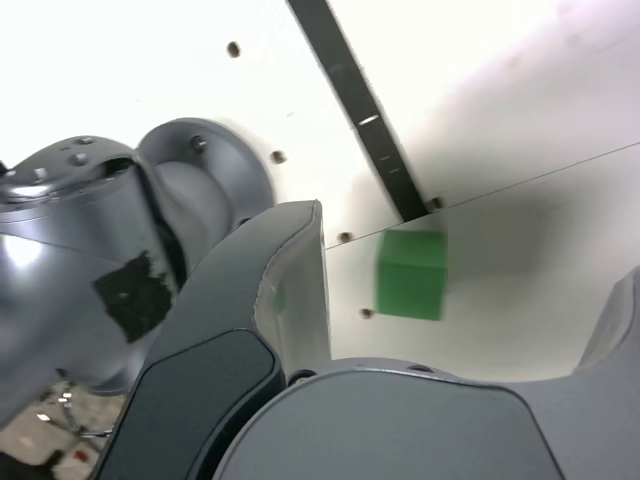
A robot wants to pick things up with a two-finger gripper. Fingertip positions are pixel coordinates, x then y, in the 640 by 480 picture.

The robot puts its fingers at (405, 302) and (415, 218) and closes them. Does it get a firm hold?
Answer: Yes

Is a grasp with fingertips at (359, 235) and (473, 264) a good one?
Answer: Yes

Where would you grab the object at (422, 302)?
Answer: [[364, 259], [463, 268]]

